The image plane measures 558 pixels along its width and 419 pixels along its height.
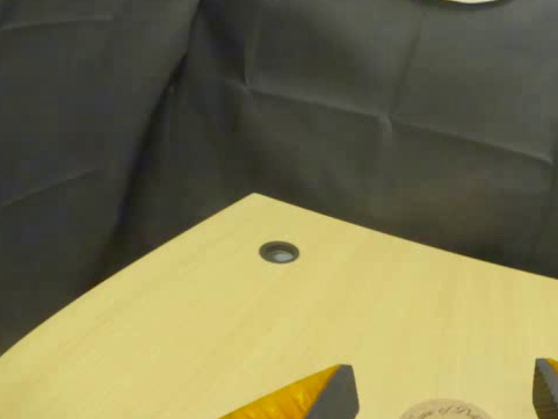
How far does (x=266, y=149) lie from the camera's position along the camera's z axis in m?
0.869

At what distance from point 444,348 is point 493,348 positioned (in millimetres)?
63

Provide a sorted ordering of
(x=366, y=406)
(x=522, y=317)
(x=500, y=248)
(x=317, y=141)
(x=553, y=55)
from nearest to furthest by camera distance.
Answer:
(x=366, y=406), (x=522, y=317), (x=553, y=55), (x=500, y=248), (x=317, y=141)

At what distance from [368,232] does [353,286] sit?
182 millimetres

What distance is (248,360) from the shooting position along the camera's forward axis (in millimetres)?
364

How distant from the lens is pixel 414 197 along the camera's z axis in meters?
0.707

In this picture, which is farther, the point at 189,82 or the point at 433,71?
the point at 189,82

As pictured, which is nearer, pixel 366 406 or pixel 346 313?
pixel 366 406

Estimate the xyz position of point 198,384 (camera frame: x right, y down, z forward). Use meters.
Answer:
(-0.100, 0.188, 0.327)

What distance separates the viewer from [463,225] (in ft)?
2.182

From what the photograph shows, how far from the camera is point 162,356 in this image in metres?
0.358

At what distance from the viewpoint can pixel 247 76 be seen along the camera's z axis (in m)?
0.850

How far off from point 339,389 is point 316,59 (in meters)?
0.764

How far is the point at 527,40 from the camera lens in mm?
503

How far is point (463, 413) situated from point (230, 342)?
0.253m

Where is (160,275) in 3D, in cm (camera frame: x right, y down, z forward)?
(-17.3, 9.8, 48.8)

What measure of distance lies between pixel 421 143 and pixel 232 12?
0.632 meters

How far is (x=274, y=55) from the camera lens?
79.9 centimetres

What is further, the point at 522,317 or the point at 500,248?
the point at 500,248

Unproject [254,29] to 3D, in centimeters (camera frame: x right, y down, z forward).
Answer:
(-10.5, -48.0, 81.3)

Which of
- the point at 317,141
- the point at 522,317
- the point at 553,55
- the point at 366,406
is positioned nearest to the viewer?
the point at 366,406

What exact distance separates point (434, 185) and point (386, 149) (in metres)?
0.129

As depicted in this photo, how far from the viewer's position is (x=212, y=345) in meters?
0.381
